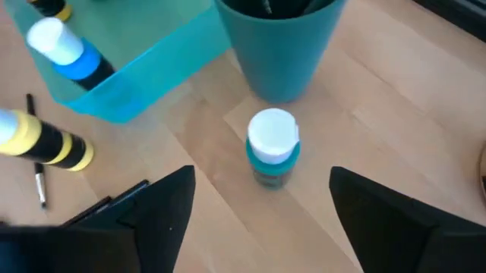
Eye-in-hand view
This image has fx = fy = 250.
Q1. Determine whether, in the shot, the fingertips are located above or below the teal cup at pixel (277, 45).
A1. Below.

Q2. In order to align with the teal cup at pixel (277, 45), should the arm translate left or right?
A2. Right.

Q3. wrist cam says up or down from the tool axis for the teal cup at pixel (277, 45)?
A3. Up.

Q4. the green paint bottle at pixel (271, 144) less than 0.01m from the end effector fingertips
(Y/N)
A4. N.

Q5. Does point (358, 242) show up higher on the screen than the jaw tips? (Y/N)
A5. N.

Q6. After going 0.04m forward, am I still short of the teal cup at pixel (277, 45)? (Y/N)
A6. Y.

